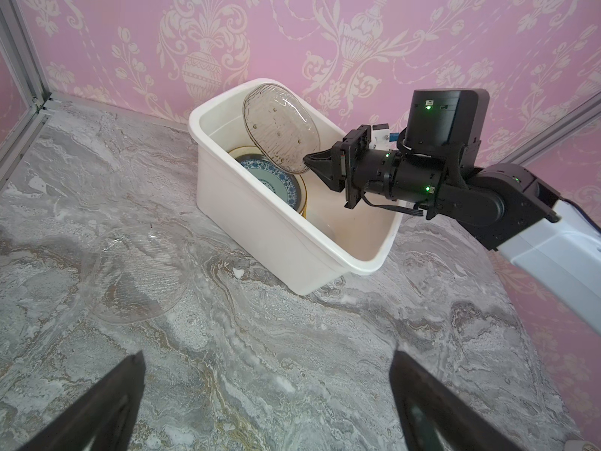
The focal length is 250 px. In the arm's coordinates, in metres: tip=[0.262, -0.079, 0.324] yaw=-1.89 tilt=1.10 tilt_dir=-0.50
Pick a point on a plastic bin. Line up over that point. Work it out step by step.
Plastic bin: at (261, 234)
Where the gripper would land: (185, 398)
Error right in the picture ≈ 0.075 m
Error up in the picture ≈ 0.203 m
Picture right, in the arm's axes = (cos(yaw), sin(yaw)) = (cos(-1.89), sin(-1.89)) = (-0.314, -0.949)
Picture up, in the arm's axes = (-sin(yaw), cos(yaw)) = (0.949, -0.314)
Move = error right × picture right + error up × picture up = 0.075 × (-0.314, -0.949) + 0.203 × (0.949, -0.314) = (0.169, -0.135) m
New position = tip + move = (0.262, -0.079) + (0.169, -0.135) = (0.431, -0.214) m
Length of the move = √(0.169² + (-0.135)²) = 0.216 m
Lined up before moving (within 0.02 m)? 0.216 ≥ 0.02, so no
